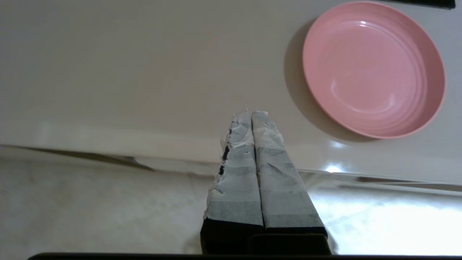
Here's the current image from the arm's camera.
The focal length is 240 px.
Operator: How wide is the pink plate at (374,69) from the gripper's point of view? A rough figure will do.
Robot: 20 cm
